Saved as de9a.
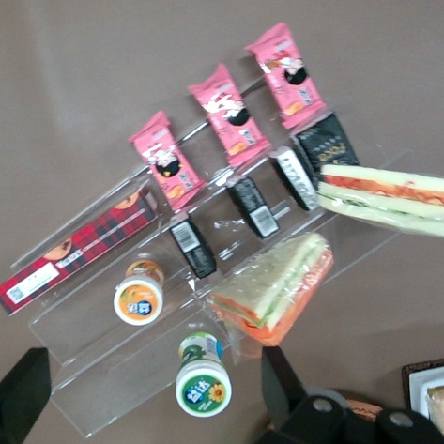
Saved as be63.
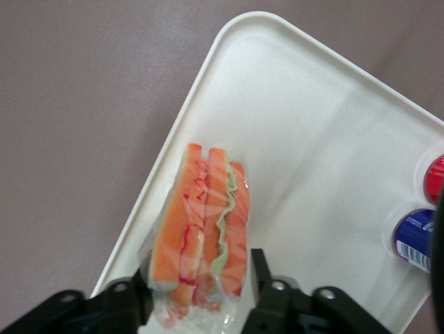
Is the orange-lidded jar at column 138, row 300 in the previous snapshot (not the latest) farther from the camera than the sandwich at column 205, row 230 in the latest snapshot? yes
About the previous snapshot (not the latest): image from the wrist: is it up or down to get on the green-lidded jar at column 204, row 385 down
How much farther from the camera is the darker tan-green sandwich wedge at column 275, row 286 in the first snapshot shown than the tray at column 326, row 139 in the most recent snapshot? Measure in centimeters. 12.6 cm
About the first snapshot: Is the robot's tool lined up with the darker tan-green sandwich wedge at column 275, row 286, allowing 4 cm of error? no
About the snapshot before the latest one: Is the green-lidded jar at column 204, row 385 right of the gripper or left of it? right
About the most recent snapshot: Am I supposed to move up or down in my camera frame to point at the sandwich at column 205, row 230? up
